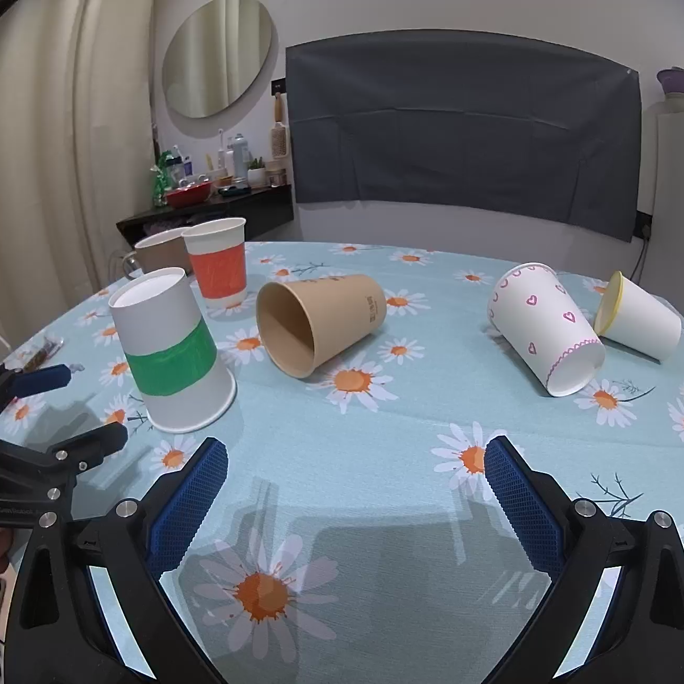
Operator: Does a 4 cm opening suffice to grasp the brown paper cup near 333,300 across its width?
Robot: no
Operator: How long is the brown paper cup near 333,300 please? Report lengths in cm. Number only.
Robot: 10.0
Operator: Could you work out the distance between the brown paper cup near 333,300 and the beige mug near 161,250? Report lengths in cm. Number only.
Robot: 33.2
